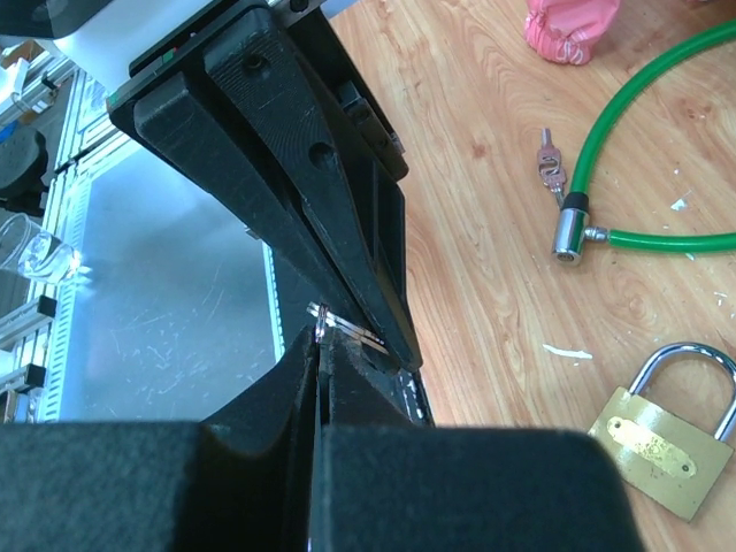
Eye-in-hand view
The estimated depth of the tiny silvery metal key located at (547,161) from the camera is forty-three centimetres.
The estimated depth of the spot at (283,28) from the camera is fourteen centimetres.
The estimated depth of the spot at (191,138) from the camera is fifteen centimetres.
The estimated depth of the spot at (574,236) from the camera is thirty-seven centimetres.
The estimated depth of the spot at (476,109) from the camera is fifty centimetres.
